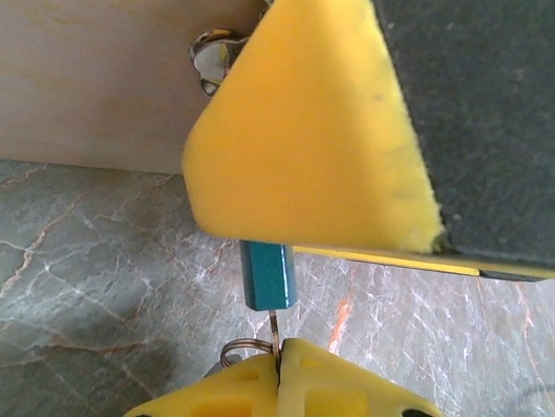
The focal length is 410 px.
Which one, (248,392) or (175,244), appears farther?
(175,244)

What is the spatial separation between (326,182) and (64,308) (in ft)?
0.265

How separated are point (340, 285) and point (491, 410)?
0.119m

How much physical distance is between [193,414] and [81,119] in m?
0.067

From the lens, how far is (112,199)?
0.118 meters

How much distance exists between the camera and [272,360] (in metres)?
0.084

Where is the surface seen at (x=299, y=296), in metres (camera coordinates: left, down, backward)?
(-0.008, 0.033, -0.153)

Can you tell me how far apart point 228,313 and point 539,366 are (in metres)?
0.269

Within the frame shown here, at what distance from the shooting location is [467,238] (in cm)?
3.7

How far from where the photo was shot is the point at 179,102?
0.095 meters

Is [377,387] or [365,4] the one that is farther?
[377,387]

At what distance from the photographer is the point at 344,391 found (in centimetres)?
7.1

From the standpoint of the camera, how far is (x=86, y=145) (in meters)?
0.104

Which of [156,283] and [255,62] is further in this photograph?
[156,283]

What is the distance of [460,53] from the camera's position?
38 millimetres

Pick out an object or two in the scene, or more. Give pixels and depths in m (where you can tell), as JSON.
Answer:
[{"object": "thin key", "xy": [275, 329]}, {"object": "small wire ring", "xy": [240, 349]}, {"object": "teal-blue padlock", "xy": [267, 274], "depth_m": 0.080}, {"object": "metal hasp", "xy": [218, 51], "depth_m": 0.078}]

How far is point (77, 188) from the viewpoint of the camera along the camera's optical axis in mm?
112

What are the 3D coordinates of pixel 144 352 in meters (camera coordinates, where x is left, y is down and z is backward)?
(0.034, 0.036, -0.104)
